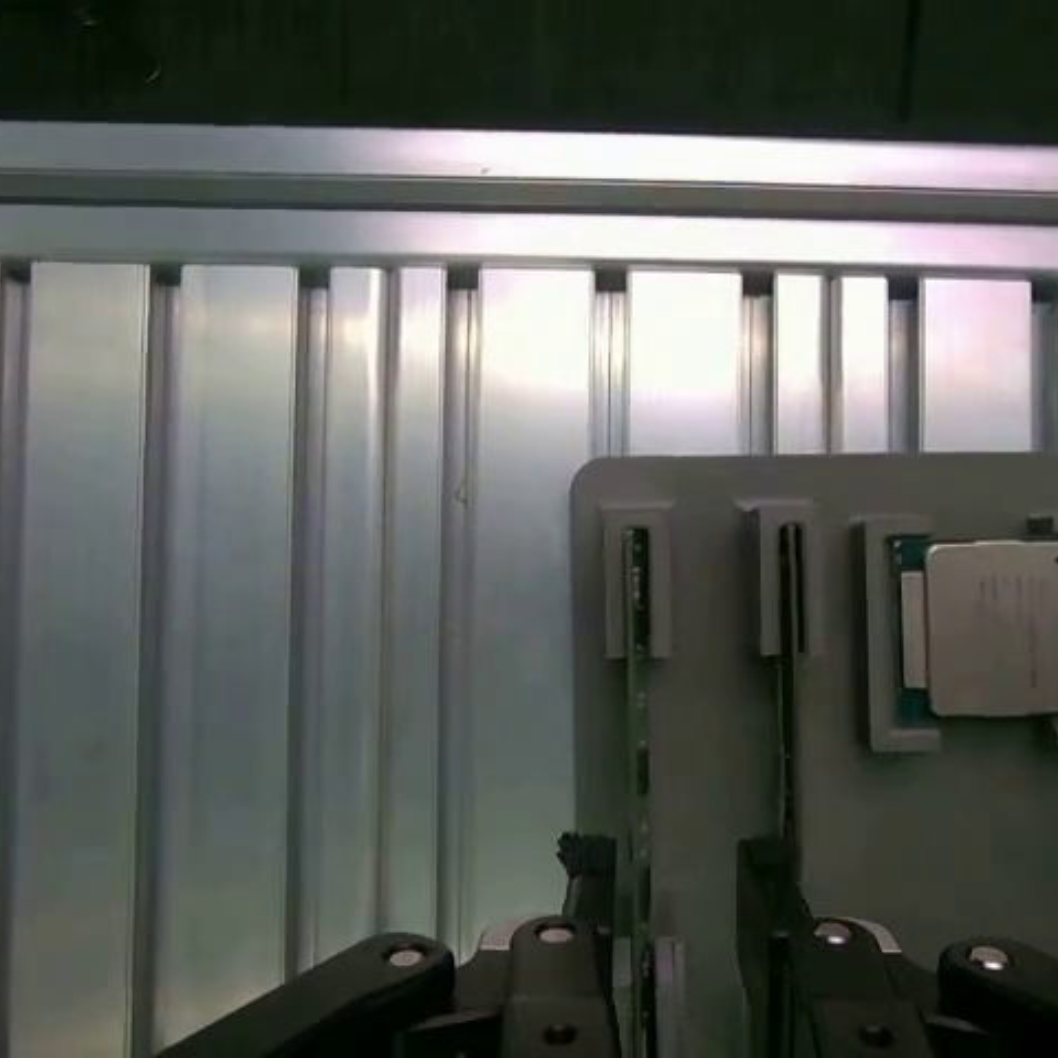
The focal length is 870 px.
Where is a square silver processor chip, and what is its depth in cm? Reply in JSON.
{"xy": [1001, 596], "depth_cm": 21.2}
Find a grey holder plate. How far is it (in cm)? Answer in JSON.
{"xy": [1030, 836], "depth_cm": 22.4}
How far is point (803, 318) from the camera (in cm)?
23.6
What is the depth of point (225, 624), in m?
0.23
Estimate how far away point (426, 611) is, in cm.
23.1
